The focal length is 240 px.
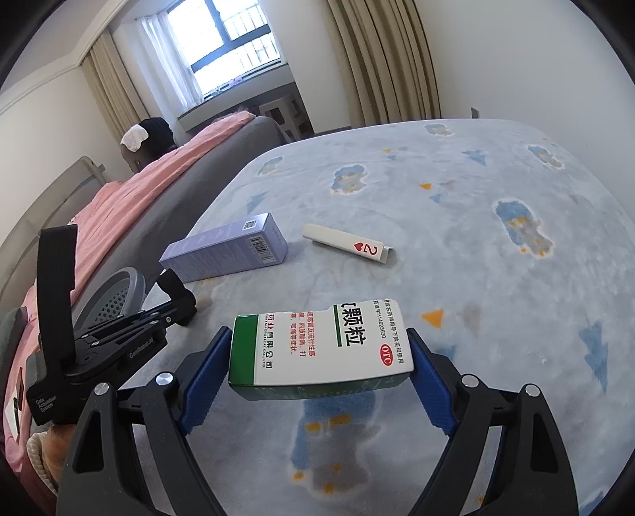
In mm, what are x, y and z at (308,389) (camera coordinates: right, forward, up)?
(-4, 92, -51)

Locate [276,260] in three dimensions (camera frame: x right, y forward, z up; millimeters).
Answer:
(-42, 238, 5)

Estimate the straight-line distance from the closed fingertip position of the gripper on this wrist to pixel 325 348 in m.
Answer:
0.031

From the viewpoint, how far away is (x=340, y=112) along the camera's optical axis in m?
1.697

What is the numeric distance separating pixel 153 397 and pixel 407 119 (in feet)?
6.578

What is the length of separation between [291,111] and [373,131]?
5.960 feet

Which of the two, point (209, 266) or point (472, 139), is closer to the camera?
point (209, 266)

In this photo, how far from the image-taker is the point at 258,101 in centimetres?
187.9

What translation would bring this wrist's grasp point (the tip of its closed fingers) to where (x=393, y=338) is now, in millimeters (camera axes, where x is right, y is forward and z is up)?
(32, -30, 5)

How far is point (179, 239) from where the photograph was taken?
0.577 meters

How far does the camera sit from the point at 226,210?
375 millimetres

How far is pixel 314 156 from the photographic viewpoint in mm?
420

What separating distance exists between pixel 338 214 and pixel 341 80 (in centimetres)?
182.4

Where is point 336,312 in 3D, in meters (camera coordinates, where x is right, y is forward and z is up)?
(0.008, 0.110, -0.021)

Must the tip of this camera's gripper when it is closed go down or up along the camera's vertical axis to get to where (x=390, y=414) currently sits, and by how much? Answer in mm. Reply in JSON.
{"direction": "down", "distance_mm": 51}

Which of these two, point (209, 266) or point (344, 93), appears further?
point (344, 93)

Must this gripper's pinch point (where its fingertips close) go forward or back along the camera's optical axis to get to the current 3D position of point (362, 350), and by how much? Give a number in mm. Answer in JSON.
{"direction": "back", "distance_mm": 32}

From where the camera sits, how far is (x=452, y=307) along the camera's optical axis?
153 mm

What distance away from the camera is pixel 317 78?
1.495 metres

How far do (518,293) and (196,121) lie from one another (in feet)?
9.525

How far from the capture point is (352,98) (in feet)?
4.897

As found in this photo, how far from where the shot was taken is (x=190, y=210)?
24.26 inches

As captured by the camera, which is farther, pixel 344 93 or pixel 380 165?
pixel 344 93

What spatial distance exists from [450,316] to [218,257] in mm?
220

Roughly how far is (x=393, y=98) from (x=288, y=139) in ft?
3.185

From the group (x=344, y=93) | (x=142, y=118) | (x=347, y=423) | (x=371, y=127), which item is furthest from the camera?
(x=142, y=118)

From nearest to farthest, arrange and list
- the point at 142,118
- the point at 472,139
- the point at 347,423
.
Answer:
1. the point at 347,423
2. the point at 472,139
3. the point at 142,118
